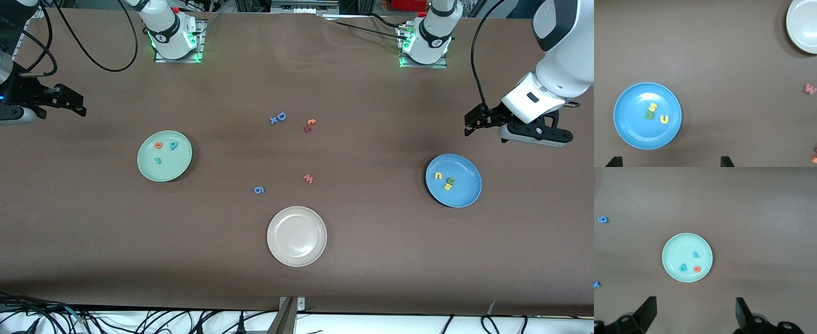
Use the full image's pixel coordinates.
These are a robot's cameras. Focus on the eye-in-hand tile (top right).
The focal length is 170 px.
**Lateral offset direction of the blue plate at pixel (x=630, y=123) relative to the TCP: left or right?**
left

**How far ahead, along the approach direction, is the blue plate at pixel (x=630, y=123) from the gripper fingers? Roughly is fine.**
33 centimetres

